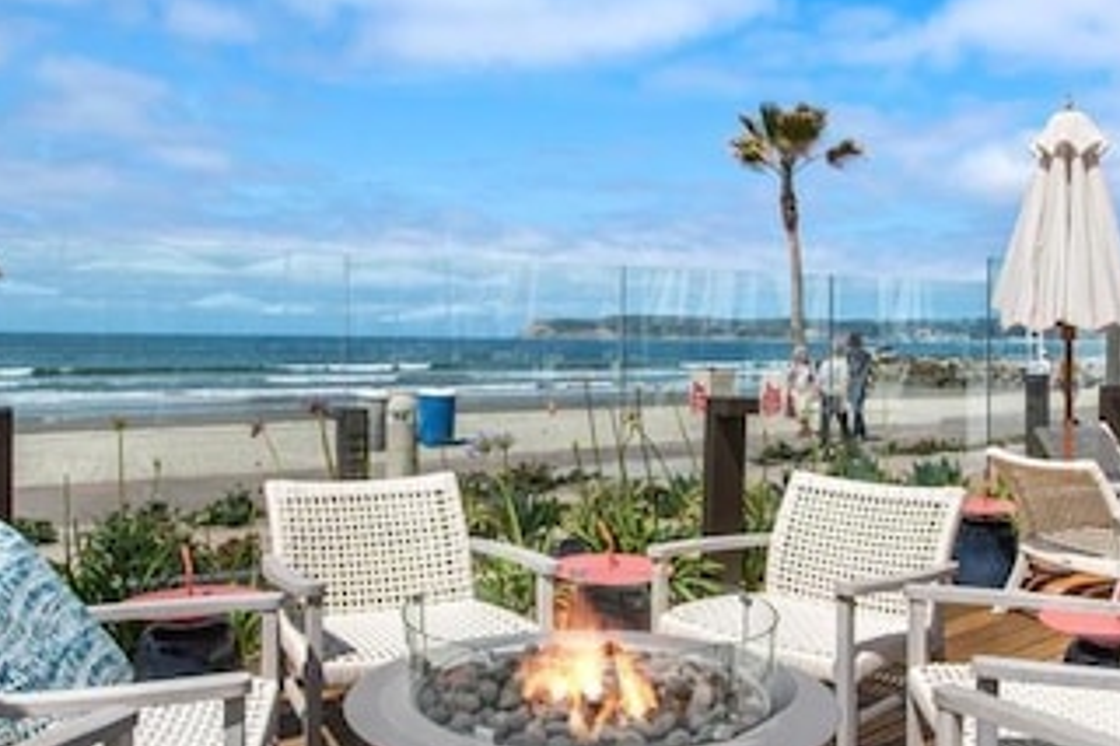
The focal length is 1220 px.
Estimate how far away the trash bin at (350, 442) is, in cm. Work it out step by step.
Opposite edges: (350, 404), (352, 480)
Actual size ≈ 34.1 cm
Size in pixels = √((352 - 350)² + (480 - 404)²) = 76 px
Depth = focal length × actual size / size in pixels = 1220 × 34.1 / 76 = 547.4 cm
